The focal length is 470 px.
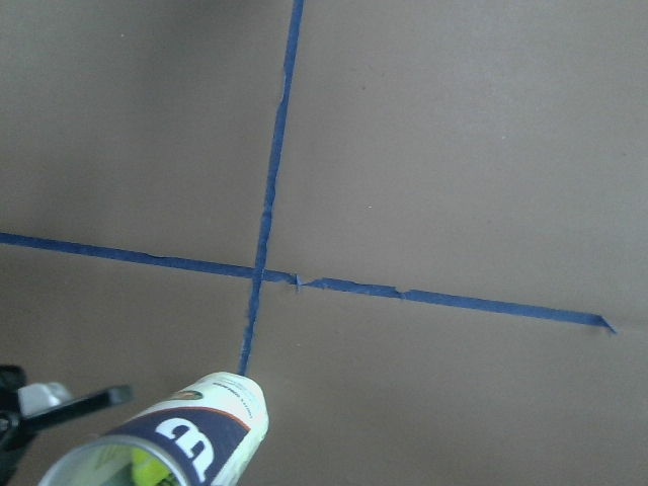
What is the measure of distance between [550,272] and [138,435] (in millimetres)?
351

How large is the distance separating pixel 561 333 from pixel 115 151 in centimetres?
44.2

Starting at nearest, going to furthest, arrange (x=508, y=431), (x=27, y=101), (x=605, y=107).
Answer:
(x=508, y=431) → (x=605, y=107) → (x=27, y=101)

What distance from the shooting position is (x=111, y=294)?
434mm

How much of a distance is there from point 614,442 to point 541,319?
4.67 inches

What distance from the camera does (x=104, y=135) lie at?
452 millimetres

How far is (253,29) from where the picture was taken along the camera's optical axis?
45.5cm

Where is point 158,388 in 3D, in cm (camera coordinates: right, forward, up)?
(-15.0, 42.2, -13.2)

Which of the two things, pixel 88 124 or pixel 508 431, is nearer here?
pixel 508 431

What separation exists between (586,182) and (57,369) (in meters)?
0.512

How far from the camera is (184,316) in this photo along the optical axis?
42.8cm

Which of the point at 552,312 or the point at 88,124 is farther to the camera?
the point at 88,124

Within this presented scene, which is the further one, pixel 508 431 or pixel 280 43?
pixel 280 43

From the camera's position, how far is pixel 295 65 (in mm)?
448

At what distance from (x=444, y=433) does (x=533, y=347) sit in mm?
107

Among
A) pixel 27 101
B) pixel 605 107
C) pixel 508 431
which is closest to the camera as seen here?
pixel 508 431

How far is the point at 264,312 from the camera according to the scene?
1.394 ft

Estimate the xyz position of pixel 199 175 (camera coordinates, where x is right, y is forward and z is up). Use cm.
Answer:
(-11.8, 44.2, 6.2)

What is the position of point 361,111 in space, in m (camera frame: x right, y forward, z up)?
(0.035, 0.440, 0.122)

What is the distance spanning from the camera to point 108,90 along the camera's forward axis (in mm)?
456

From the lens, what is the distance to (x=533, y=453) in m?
0.399

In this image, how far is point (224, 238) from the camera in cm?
43.4

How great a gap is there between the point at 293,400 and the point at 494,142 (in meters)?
0.297
